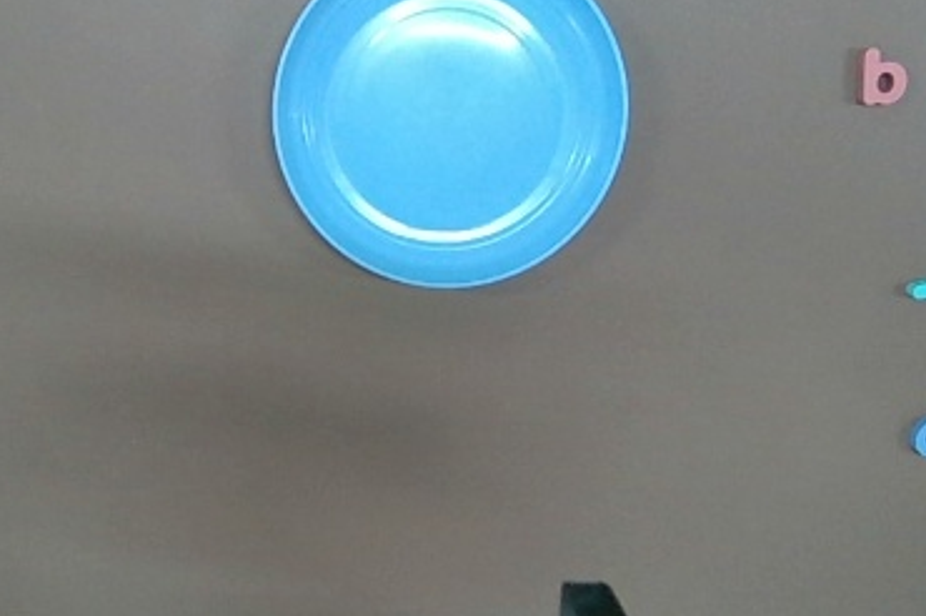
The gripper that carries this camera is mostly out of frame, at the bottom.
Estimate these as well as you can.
> up/down in my cam frame to face the blue plate at (x=449, y=81)
up
> Gripper needs to go left or right to reach the blue plate at (x=449, y=81)?
right
